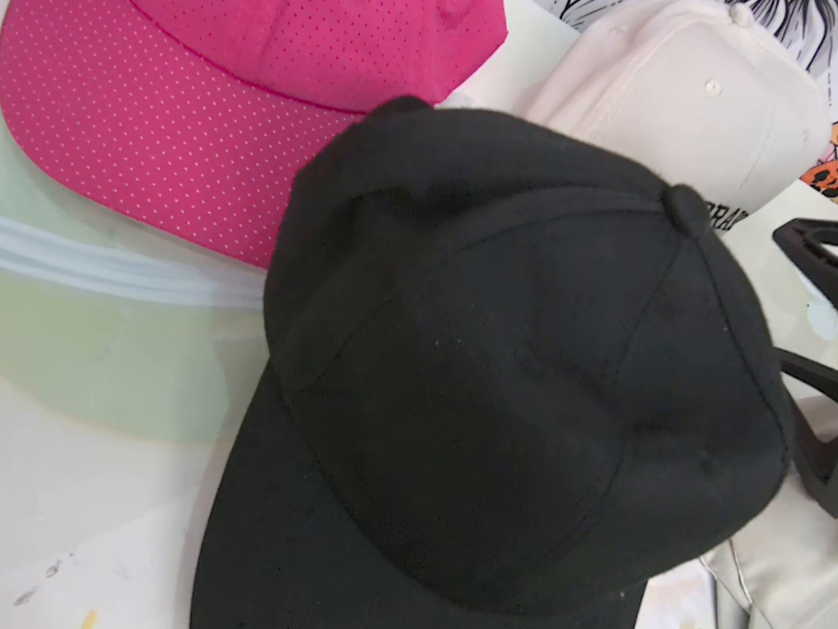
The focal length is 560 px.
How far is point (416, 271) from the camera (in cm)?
14.2
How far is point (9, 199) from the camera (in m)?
0.210
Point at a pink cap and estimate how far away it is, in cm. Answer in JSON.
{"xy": [204, 40], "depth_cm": 21.7}
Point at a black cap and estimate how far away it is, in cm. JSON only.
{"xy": [517, 424], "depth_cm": 14.2}
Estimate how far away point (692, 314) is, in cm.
16.7
